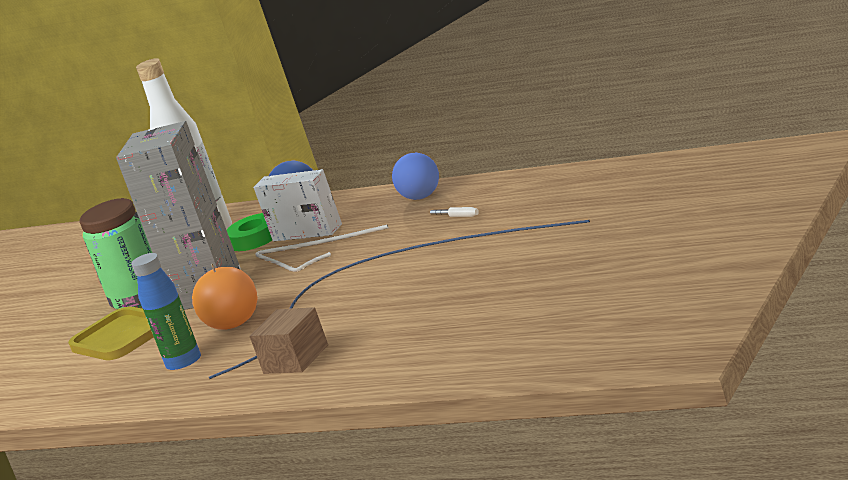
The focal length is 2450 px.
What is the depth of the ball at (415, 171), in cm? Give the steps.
True span ≈ 5.5 cm
Opposite edges: (415, 153), (415, 199)
Apparent span = 199 − 153 = 46 px
Depth = focal length × true span / apparent span = 2450 × 5.5 / 46 = 292.9 cm
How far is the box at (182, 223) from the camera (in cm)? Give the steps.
True span ≈ 17.9 cm
Opposite edges: (147, 130), (202, 275)
Apparent span = √((202 − 147)² + (275 − 130)²) = 155 px
Depth = focal length × true span / apparent span = 2450 × 17.9 / 155 = 282.9 cm
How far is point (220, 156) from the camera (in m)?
5.304
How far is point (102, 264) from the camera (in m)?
2.898
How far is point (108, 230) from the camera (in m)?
2.880
